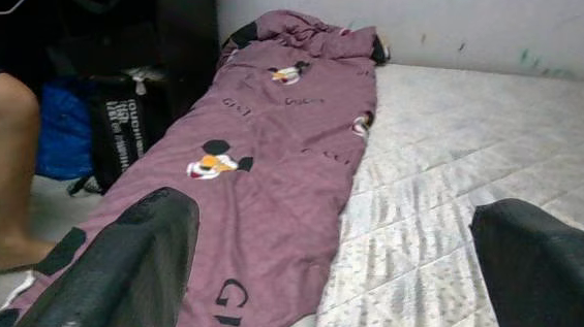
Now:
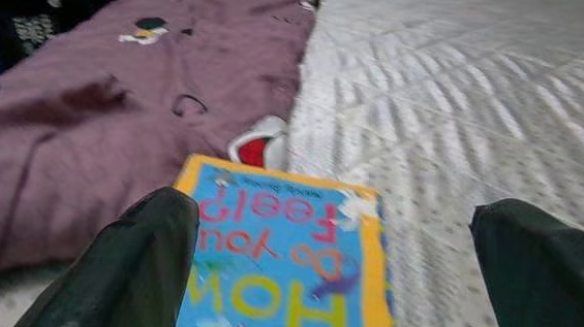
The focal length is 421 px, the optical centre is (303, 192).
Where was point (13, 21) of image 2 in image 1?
[106, 104]
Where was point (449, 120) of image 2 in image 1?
[470, 314]
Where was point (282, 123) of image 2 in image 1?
[310, 319]
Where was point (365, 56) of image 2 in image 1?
[405, 204]
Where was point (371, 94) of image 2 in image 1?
[401, 266]
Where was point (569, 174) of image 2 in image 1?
out of view
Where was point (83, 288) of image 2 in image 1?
on the gripper
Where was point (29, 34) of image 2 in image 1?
[117, 115]
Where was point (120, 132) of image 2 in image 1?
out of view
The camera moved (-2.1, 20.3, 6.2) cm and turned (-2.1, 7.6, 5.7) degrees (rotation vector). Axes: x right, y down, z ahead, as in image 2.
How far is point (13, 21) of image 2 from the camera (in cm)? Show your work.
Same point in image 1: (106, 104)
Lens distortion: small
Corrected for the turn = (106, 104) rotated by (2.1, -7.6, -5.7) degrees = (22, 105)
Parallax in y = 105 - 21 = 84 px
Pixels from centre = 105 - 192 = -87 px
Depth = (focal length · move down - pixels from centre · move ahead) / parallax = (421 · 20.3 - (-87) · 6.2) / 84 = (8546.3 - (-539.4)) / 84 = 9085.7 / 84 = 108.2 cm
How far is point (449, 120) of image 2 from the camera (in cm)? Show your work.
Same point in image 1: (470, 314)
Lens distortion: small
Corrected for the turn = (470, 314) rotated by (2.1, -7.6, -5.7) degrees = (417, 279)
Parallax in y = 279 - 120 = 159 px
Pixels from centre = 279 - 192 = 87 px
Depth = (focal length · move down - pixels from centre · move ahead) / parallax = (421 · 20.3 - 87 · 6.2) / 159 = (8546.3 - 539.4) / 159 = 8006.9 / 159 = 50.4 cm
